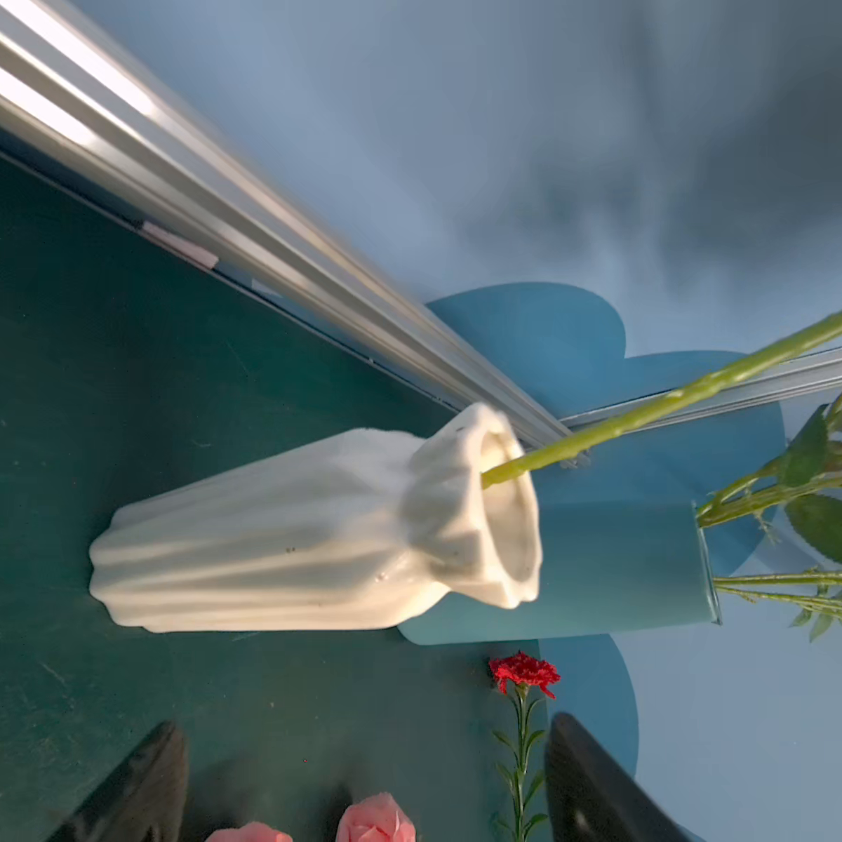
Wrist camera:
Q1. Q: lateral offset of the vase at <330, 536> from the end effector's fingertips. No need to be exact. Spell it out.
A1. One centimetre left

Q2. What's the z-distance of the vase at <330, 536> from the camera? No need to be exact. Spell it out.
A2. Twelve centimetres

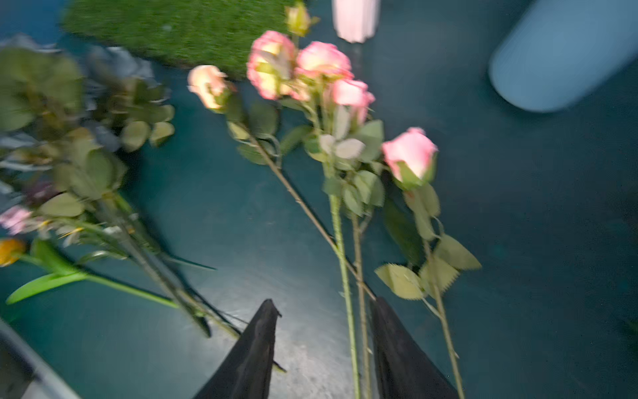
Q3. Q: lateral offset of the stem at <91, 277> from the end effector's fingertips. No need to be exact. Spell it out.
A3. Thirty centimetres left

Q4. What's the z-distance of the pink rose bud at <413, 148> from the camera? No need to be exact. Spell it out.
A4. Twenty-four centimetres

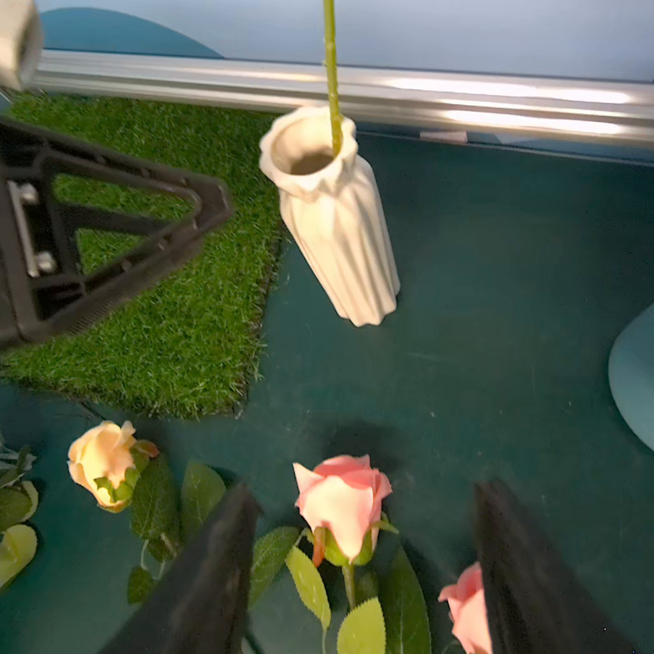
Q5. What's the z-distance of the pink rose bud at <346, 488> from the camera? No need to be exact. Spell it out.
A5. Twenty-seven centimetres

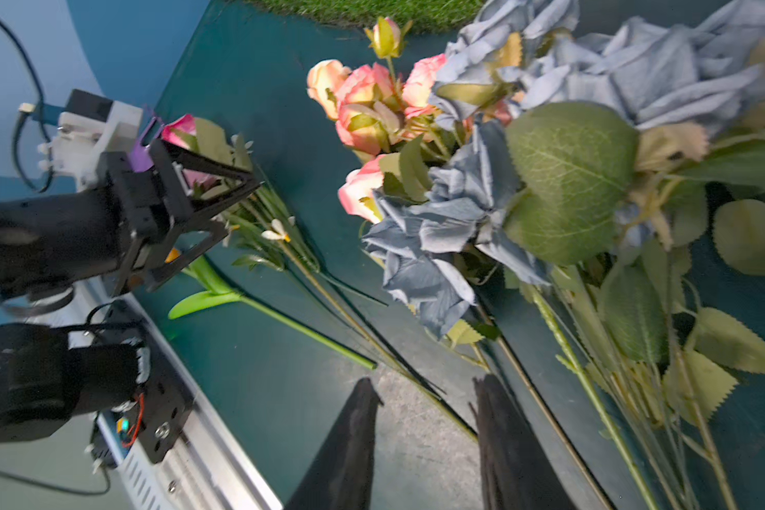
Q6. What's the z-distance of the peach rosebud at <328, 75> from the camera? No need to be exact. Spell it out.
A6. Thirty-four centimetres

